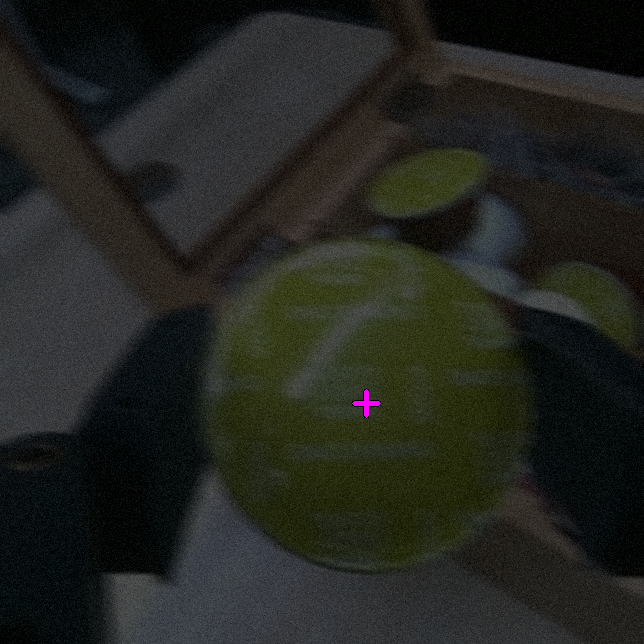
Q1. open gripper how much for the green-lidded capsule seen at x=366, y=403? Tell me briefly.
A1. The green-lidded capsule seen at x=366, y=403: about 0.048 m.

